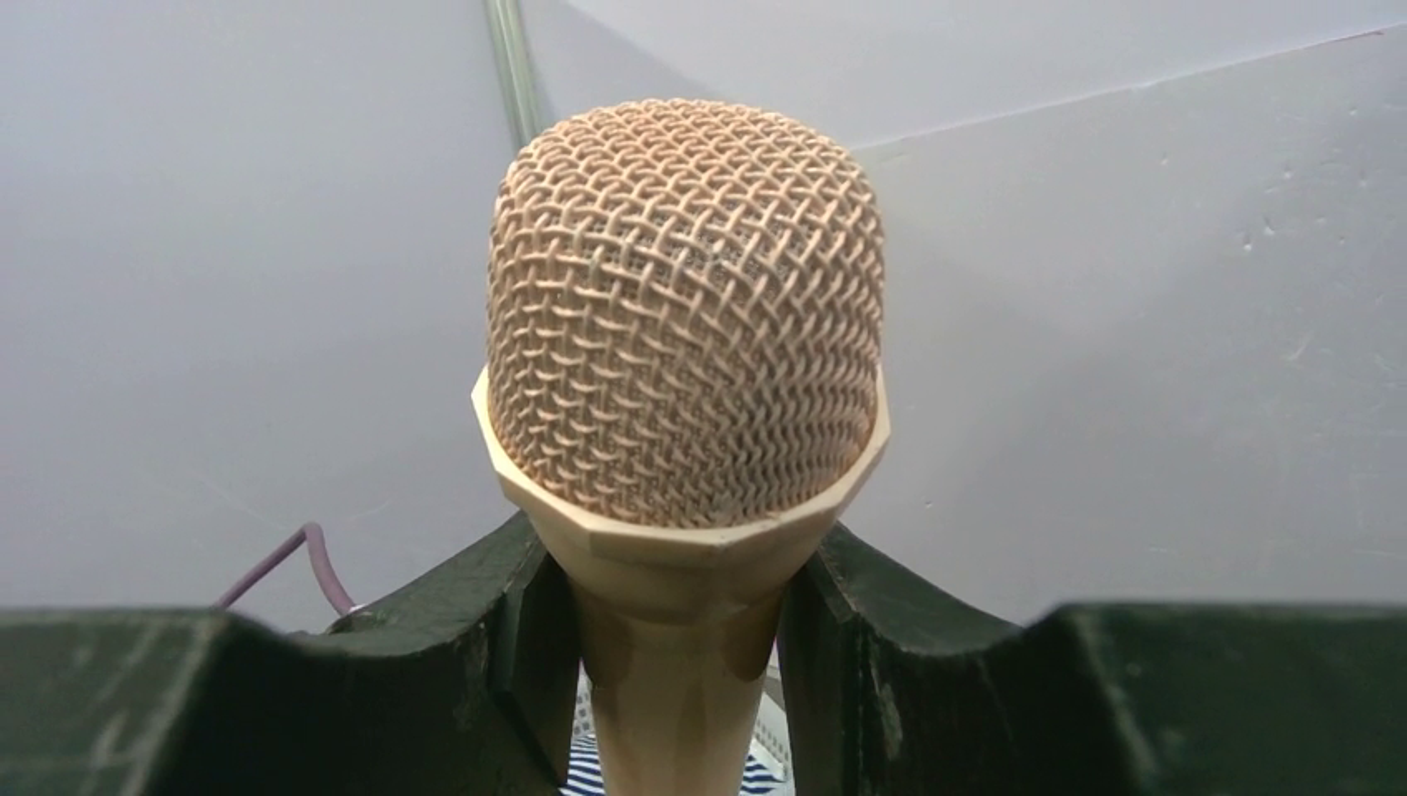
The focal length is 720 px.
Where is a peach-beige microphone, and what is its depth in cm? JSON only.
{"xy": [681, 407], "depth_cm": 7.0}
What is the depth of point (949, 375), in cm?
66.2
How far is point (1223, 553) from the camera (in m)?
0.55
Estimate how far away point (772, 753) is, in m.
0.62
